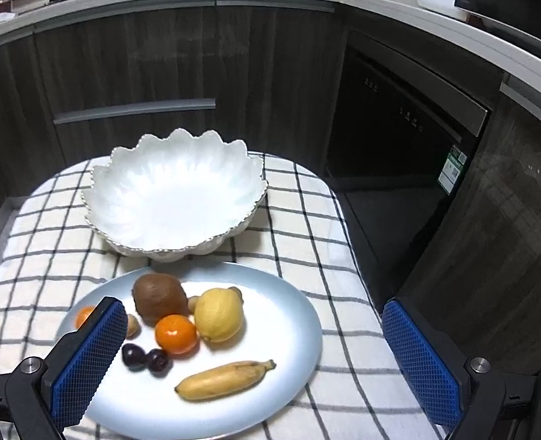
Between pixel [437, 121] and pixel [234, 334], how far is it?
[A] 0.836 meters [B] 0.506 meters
B
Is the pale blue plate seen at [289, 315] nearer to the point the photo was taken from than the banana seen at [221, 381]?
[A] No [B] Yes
A
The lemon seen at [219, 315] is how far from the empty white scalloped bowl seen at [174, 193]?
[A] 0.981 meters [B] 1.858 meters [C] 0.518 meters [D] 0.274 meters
D
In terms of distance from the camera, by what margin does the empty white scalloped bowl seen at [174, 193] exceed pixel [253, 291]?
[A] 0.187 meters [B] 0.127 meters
B
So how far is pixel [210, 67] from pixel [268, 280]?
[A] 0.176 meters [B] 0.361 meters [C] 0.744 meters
C
